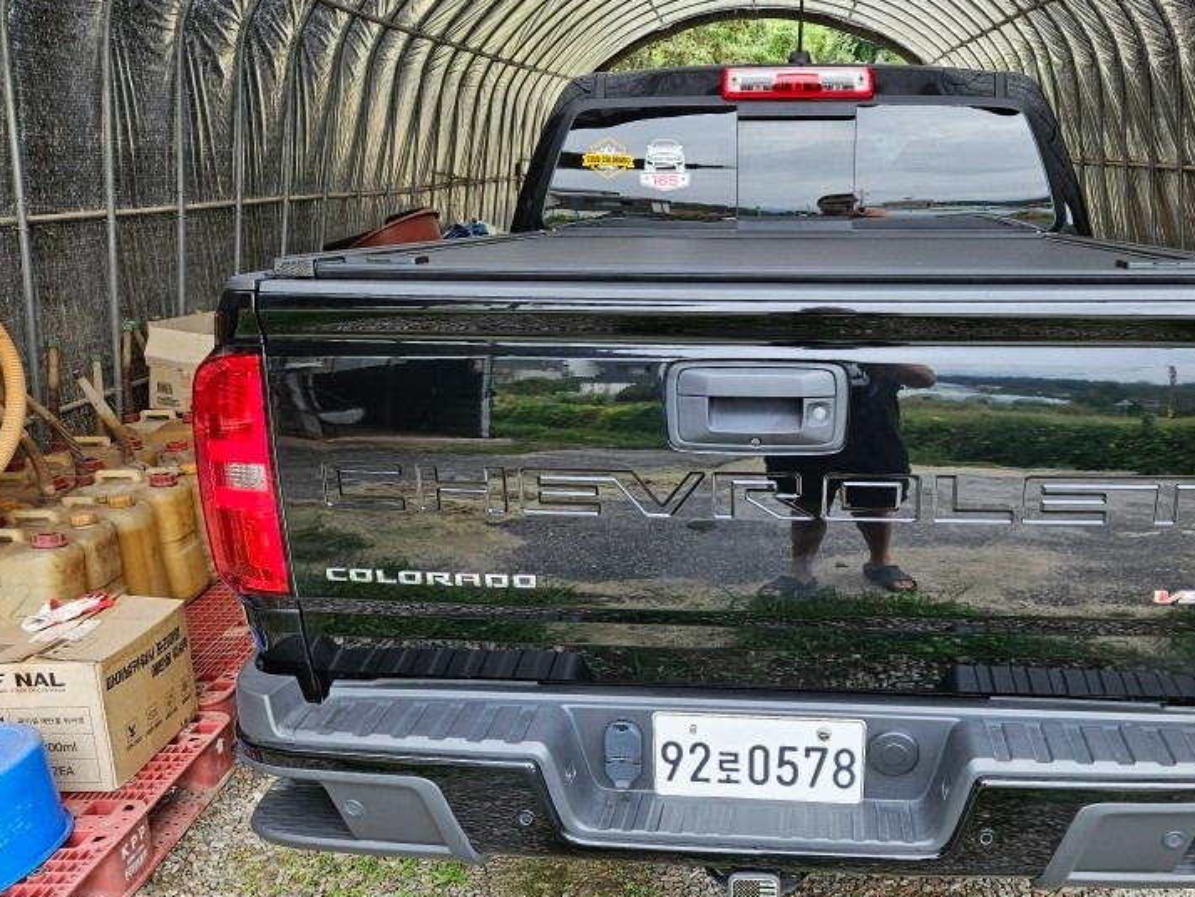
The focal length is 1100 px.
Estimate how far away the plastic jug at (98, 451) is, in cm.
537.9
